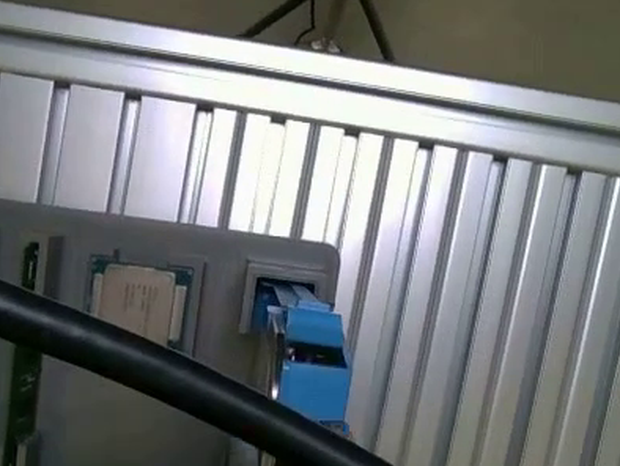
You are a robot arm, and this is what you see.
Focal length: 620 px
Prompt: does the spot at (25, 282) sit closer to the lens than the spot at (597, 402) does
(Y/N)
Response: Y

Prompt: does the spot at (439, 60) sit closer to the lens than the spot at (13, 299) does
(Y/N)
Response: N

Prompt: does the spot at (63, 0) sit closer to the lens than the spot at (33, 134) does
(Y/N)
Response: N

